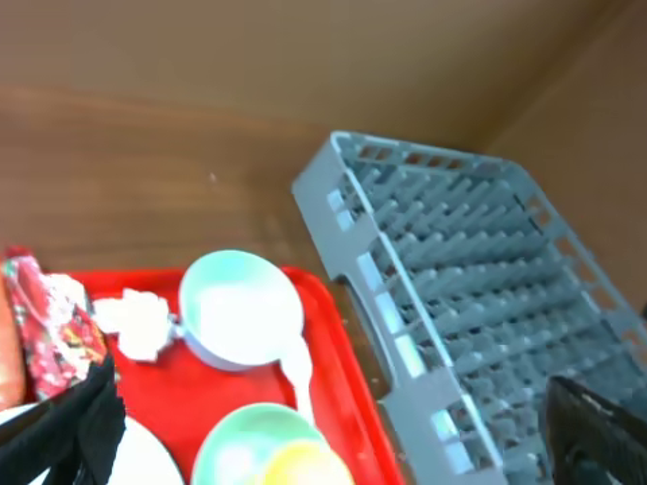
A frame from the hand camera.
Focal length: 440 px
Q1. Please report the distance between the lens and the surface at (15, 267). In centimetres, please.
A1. 34.9 centimetres

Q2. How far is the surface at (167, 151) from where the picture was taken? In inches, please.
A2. 21.6 inches

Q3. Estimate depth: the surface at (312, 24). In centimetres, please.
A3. 58.8 centimetres

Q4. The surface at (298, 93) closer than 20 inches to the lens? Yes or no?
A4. no

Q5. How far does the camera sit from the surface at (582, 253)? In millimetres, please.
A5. 766 millimetres

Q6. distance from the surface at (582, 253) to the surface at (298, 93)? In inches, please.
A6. 22.3 inches

